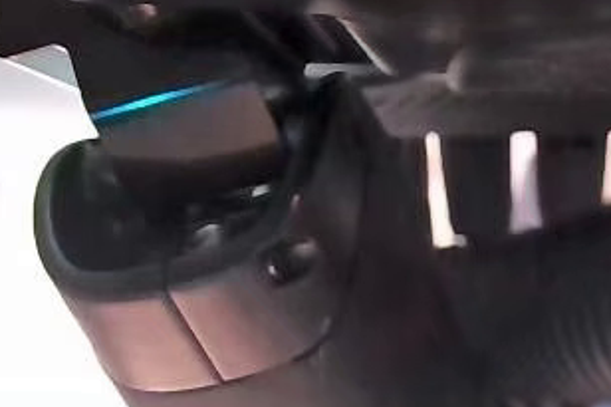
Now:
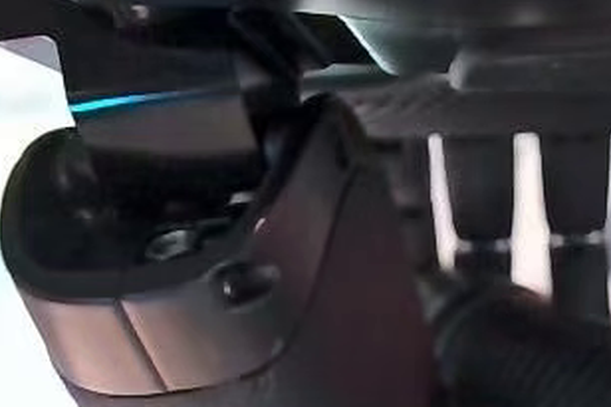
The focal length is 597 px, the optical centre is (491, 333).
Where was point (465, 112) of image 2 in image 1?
on the gripper
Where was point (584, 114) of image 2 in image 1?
on the gripper
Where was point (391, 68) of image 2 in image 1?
on the gripper
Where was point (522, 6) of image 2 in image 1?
on the gripper
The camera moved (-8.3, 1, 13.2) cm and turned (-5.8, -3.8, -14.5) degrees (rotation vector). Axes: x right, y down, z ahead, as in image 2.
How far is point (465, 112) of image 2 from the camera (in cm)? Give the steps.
Same point in image 1: it moves with the camera, so can't triangulate
Depth by eye: about 8.8 cm
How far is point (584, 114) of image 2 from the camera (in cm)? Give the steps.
Same point in image 1: it moves with the camera, so can't triangulate
Depth by eye: about 9.0 cm
